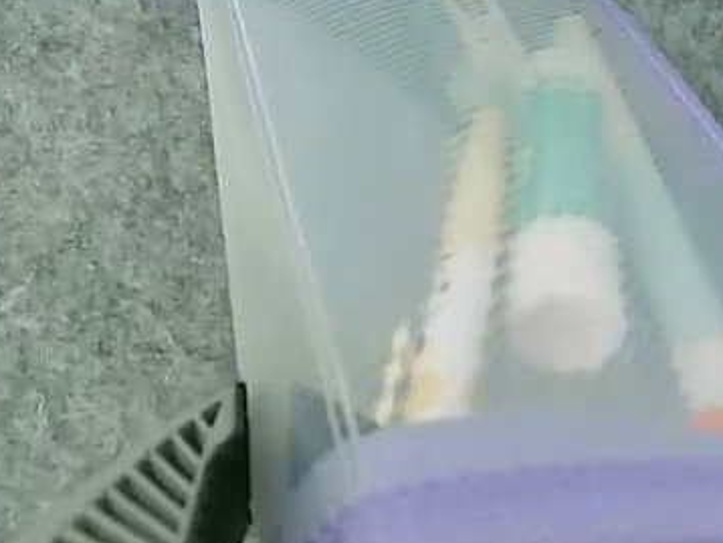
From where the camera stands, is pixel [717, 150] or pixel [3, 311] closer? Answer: pixel [3, 311]
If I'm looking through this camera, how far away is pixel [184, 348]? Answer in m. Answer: about 0.252m
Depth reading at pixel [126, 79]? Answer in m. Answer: about 0.252m
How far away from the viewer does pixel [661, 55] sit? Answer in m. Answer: about 0.282m
